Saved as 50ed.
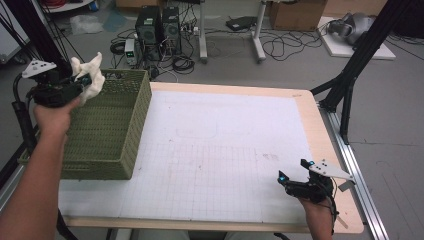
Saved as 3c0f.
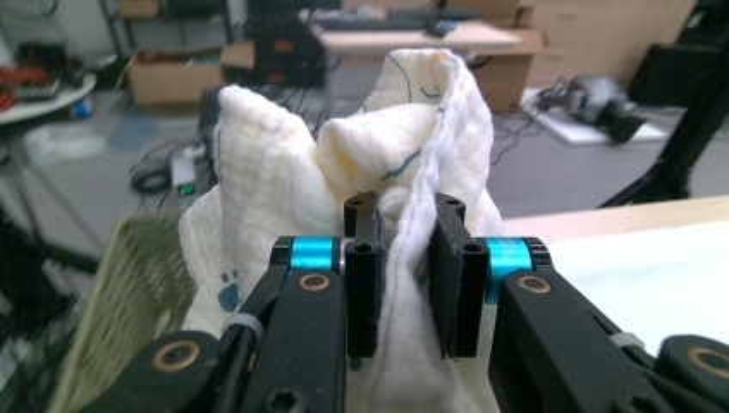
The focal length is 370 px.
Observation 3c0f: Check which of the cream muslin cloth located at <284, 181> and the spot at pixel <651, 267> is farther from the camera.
the spot at pixel <651, 267>
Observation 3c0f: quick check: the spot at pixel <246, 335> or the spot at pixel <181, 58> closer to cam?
the spot at pixel <246, 335>
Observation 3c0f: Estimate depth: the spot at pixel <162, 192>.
about 64.5 inches
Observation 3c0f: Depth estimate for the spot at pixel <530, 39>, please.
about 86.3 inches
